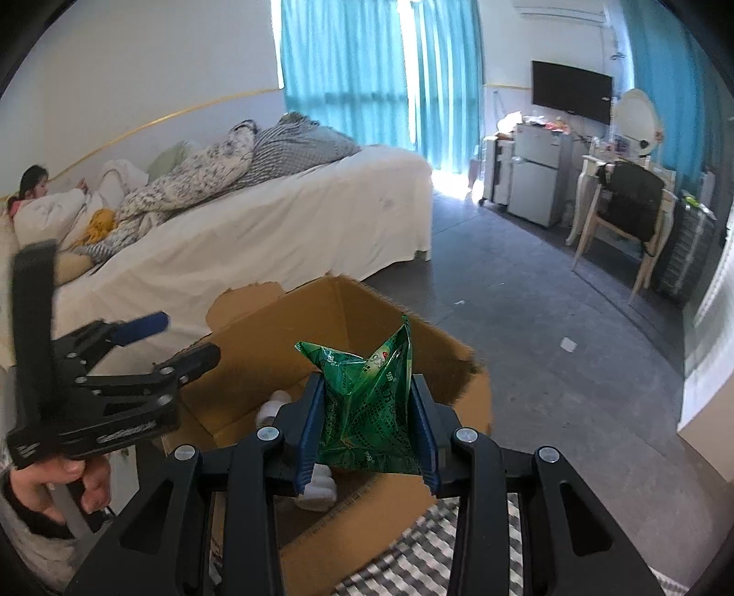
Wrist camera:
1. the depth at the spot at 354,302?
37 cm
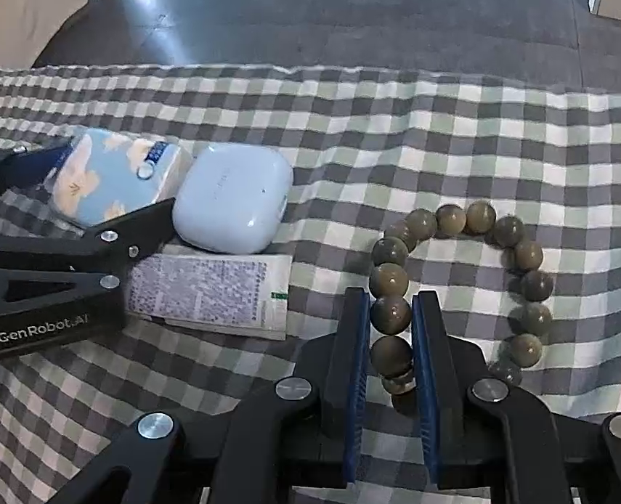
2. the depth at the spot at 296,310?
17 cm
